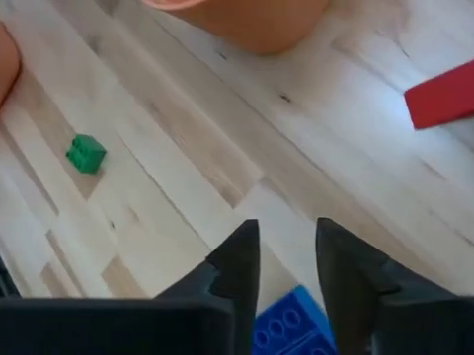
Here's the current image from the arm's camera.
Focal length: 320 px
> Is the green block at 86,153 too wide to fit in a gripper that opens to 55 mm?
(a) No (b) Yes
a
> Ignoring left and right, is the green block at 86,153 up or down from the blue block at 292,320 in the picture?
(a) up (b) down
a
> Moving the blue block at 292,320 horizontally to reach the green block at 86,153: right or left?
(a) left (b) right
a
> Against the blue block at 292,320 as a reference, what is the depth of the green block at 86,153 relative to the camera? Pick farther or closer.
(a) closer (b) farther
b
